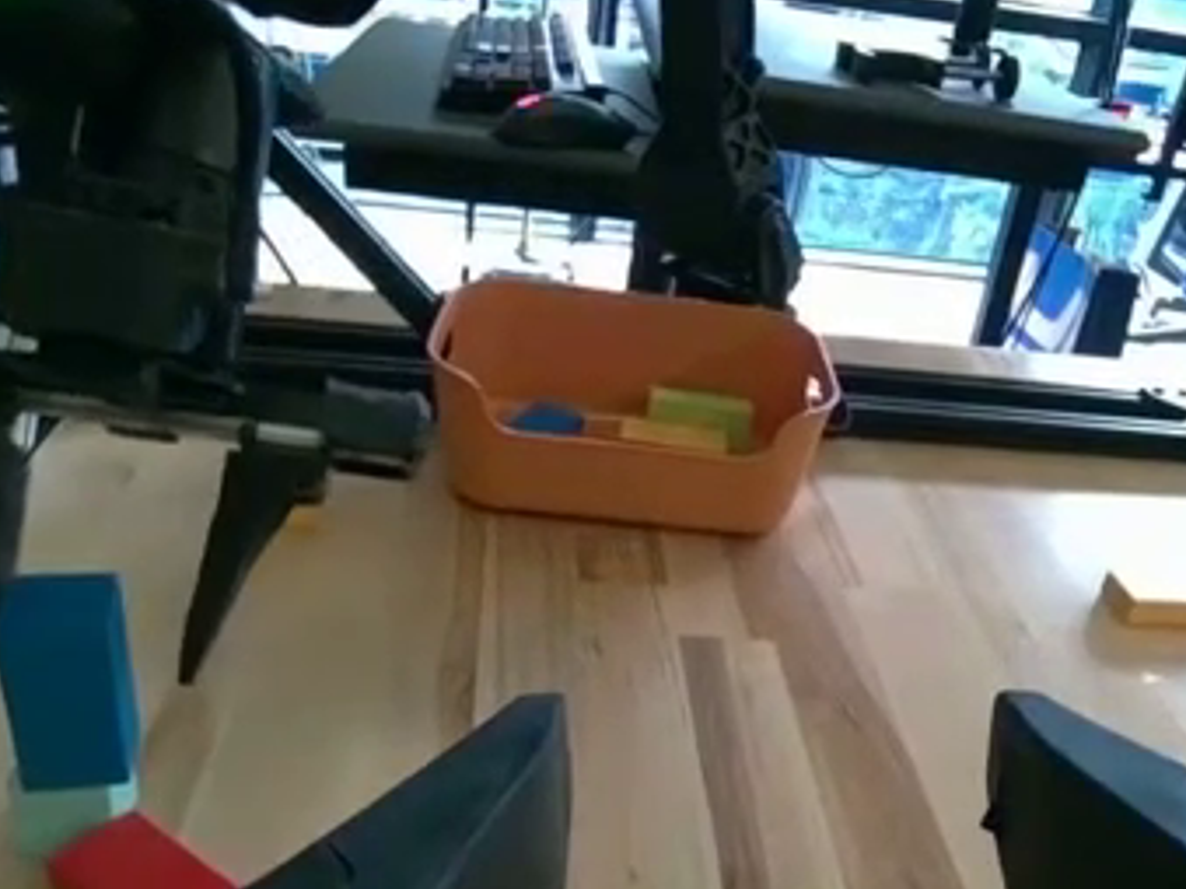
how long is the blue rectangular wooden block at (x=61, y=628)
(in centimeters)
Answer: ~6.6 cm
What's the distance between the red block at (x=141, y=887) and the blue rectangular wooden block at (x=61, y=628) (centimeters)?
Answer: ~8.3 cm
